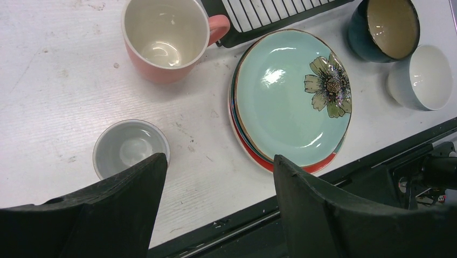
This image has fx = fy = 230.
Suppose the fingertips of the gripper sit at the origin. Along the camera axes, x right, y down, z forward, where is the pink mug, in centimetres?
-6.5, -14.0, 13.8
